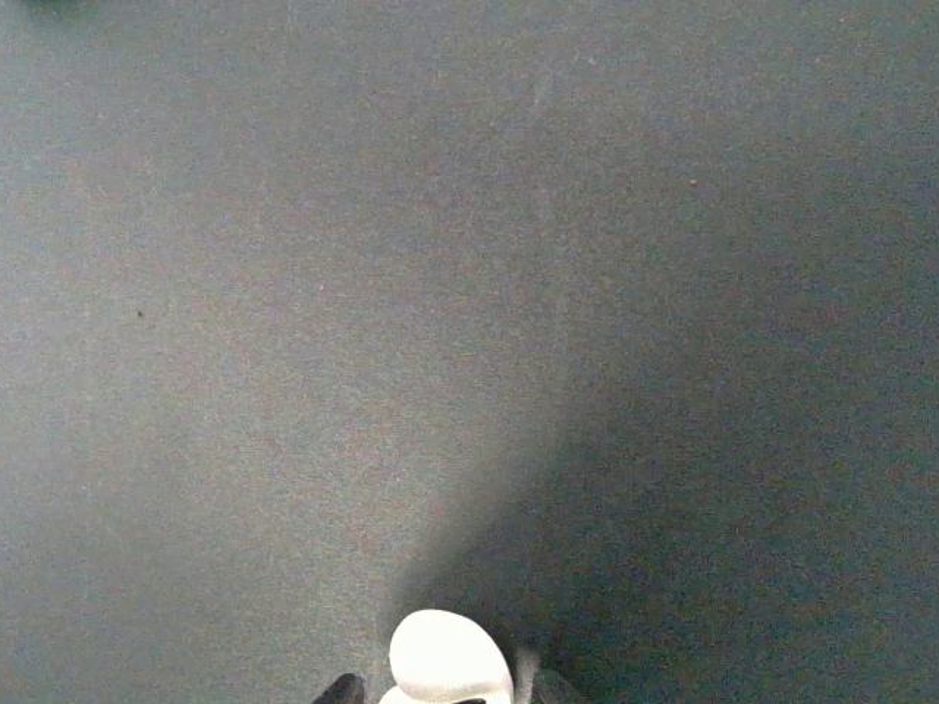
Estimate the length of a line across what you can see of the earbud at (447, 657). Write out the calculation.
Real size ≈ 2.1 cm
Opposite edges: (389, 657), (503, 657)
Size in pixels = 503 - 389 = 114 px
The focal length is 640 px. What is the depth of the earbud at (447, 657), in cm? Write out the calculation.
Distance from the camera = focal length * real size / size in pixels = 640 * 2.1 / 114 = 11.8 cm
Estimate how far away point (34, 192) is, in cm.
15.9
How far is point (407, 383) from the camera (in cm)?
11.9
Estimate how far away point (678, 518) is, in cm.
10.1
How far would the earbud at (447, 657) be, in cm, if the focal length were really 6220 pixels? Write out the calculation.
Distance from the camera = focal length * real size / size in pixels = 6220 * 2.1 / 114 = 114.6 cm
